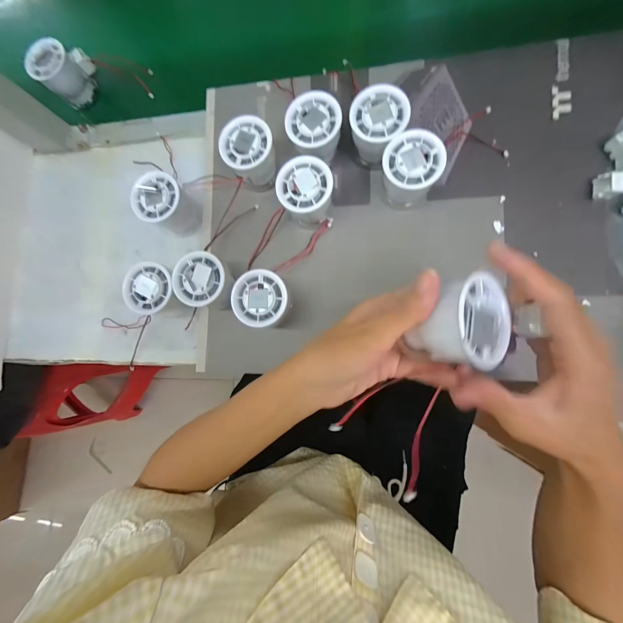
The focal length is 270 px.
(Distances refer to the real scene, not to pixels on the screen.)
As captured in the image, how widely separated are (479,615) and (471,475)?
35.9 cm

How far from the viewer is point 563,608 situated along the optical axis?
24.1cm

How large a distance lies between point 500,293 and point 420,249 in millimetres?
119

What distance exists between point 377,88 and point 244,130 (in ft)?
0.464

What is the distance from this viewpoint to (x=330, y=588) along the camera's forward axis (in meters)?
0.197

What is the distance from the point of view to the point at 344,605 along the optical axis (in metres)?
0.192

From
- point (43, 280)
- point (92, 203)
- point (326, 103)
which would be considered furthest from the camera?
point (43, 280)

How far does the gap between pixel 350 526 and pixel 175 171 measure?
0.447 m

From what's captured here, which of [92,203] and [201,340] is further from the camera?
[92,203]

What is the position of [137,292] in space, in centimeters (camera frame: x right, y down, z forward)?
(-18.8, -2.1, 29.3)

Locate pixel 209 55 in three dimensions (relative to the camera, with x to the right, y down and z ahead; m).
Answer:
(-0.270, -0.679, 0.717)

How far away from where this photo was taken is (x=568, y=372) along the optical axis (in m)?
0.158

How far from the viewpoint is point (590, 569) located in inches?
8.92

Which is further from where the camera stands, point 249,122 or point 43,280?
point 43,280

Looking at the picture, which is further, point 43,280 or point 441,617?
point 43,280

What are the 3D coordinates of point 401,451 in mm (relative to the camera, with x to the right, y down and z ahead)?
(147, 229, 441)

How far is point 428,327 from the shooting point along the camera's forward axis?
174 mm

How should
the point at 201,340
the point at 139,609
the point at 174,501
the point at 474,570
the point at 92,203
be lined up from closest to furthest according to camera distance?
the point at 139,609 < the point at 174,501 < the point at 201,340 < the point at 92,203 < the point at 474,570

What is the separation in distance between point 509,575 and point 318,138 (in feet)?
2.296

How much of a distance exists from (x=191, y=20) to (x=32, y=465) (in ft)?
6.326

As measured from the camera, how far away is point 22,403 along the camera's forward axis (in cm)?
62.4

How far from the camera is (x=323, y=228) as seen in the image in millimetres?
317

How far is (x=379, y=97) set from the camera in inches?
10.59
